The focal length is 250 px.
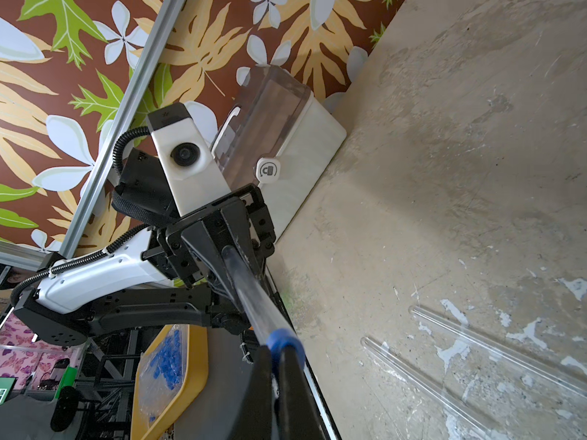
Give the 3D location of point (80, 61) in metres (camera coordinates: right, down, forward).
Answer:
(-0.413, -0.285, 0.438)

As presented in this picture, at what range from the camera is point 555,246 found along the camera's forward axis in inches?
10.64

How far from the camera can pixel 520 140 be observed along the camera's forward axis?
32.5cm

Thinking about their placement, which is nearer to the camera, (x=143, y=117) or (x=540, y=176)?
(x=540, y=176)

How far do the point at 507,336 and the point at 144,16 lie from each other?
0.715m

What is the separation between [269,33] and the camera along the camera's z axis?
560 mm

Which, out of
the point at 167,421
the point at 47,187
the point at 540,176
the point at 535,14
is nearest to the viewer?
the point at 540,176

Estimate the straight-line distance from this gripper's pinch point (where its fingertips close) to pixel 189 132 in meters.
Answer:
0.145

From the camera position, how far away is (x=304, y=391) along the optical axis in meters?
0.072

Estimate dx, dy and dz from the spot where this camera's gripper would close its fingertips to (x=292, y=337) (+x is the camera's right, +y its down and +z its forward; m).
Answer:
(0.008, -0.006, 0.005)

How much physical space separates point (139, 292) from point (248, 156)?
11.98 inches

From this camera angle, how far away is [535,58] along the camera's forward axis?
34.6cm

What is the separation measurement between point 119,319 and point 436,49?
0.699m

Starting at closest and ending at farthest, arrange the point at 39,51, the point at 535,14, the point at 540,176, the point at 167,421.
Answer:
the point at 540,176
the point at 535,14
the point at 39,51
the point at 167,421

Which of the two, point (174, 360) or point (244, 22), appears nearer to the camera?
point (244, 22)

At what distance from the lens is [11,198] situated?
482 mm

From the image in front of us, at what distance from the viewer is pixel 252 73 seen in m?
0.537

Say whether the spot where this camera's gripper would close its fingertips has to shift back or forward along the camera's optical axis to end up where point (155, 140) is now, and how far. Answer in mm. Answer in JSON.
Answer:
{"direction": "forward", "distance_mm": 66}

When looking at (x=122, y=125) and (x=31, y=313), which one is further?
(x=122, y=125)

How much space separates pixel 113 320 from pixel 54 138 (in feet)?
1.274

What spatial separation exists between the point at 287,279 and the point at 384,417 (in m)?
0.280

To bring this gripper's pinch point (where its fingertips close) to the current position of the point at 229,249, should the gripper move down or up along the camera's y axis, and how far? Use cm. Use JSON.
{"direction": "up", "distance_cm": 2.9}

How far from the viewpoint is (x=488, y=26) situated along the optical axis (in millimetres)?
410

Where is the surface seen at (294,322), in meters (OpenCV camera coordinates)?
(0.000, 0.187, 0.487)

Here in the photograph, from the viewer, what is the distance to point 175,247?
206 mm

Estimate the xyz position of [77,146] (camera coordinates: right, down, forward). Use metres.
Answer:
(-0.470, -0.149, 0.493)

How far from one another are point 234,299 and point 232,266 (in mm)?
22
